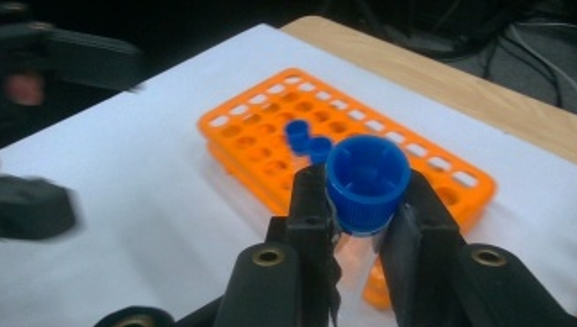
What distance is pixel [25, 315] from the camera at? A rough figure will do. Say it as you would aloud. three hundred nine millimetres
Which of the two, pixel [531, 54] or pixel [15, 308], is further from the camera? pixel [531, 54]
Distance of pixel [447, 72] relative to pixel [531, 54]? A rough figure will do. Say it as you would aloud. one thousand three hundred sixty-eight millimetres
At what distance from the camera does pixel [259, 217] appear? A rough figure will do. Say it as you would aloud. three hundred forty-one millimetres
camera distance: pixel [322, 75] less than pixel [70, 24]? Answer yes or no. yes
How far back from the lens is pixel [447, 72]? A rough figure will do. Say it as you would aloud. four hundred eighty-seven millimetres
